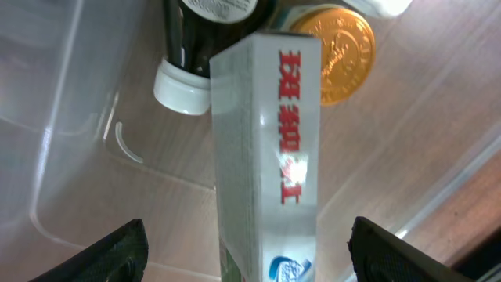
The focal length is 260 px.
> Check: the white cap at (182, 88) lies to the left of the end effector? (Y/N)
Y
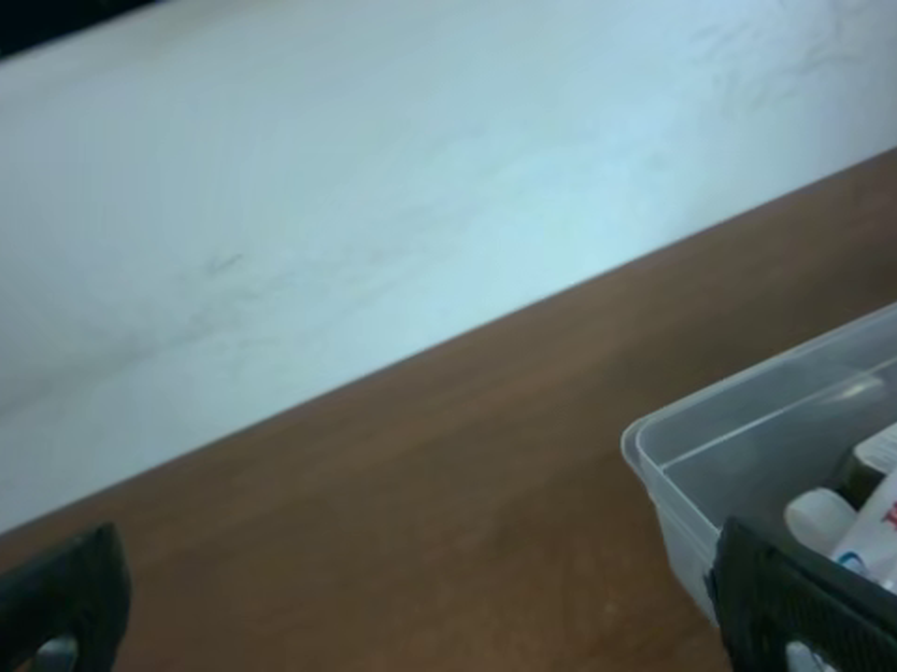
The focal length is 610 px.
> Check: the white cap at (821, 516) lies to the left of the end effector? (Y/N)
N
